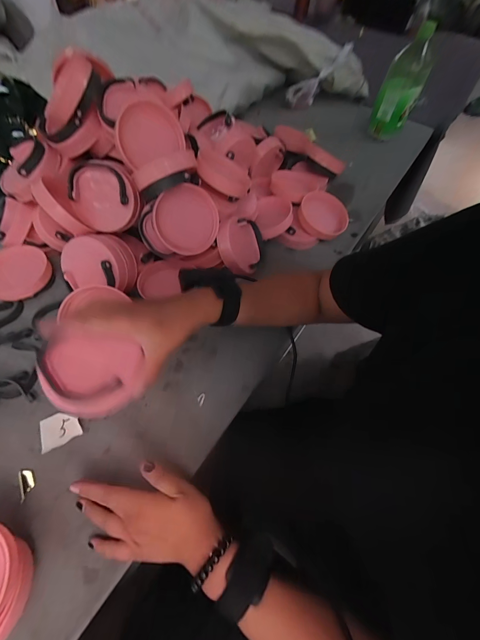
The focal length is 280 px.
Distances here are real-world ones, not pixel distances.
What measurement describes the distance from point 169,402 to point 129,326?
0.452ft

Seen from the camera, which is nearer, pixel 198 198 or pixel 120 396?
pixel 120 396

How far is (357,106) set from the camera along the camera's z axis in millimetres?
786

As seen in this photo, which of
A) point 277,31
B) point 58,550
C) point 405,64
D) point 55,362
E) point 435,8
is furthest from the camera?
point 435,8

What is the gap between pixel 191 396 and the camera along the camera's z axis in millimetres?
383

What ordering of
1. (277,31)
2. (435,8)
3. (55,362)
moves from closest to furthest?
(55,362) → (277,31) → (435,8)

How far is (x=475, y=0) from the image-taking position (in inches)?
40.85

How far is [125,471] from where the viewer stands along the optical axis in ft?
1.08

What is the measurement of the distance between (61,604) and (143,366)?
0.780ft

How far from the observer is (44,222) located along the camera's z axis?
444 mm

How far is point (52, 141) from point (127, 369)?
39.3 centimetres

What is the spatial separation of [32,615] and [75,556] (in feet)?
0.16

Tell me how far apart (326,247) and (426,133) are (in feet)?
1.79

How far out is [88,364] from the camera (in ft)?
0.89

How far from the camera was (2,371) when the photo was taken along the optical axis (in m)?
0.39

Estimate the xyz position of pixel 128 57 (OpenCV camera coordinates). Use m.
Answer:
(-0.249, -0.588, 0.631)

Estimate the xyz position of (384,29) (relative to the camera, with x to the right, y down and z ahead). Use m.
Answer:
(0.546, -1.101, 1.069)

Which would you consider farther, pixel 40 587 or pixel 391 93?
pixel 391 93

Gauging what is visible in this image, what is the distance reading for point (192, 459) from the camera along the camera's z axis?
350mm

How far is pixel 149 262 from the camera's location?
0.46 metres

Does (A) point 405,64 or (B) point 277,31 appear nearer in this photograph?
(A) point 405,64

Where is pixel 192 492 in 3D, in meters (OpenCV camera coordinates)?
(-0.049, 0.180, 0.293)

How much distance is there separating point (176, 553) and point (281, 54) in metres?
1.04
